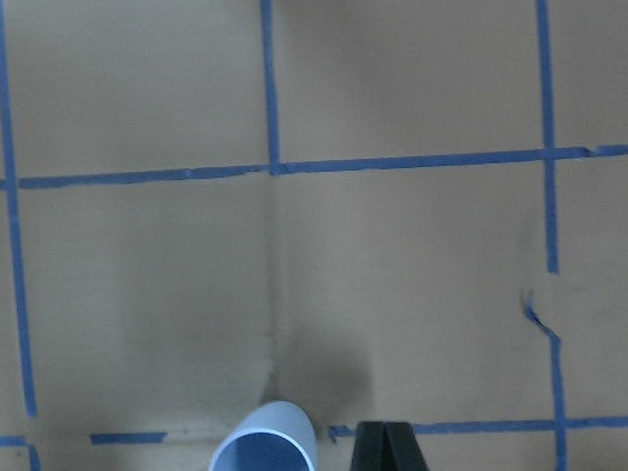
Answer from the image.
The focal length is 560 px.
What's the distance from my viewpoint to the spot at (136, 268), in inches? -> 20.3
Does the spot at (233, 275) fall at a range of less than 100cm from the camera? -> Yep.
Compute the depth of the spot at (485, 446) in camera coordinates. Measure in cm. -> 48.4
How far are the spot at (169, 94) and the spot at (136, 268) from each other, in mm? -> 160
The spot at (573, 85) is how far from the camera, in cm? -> 47.1
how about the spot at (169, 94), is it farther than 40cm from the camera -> Yep.
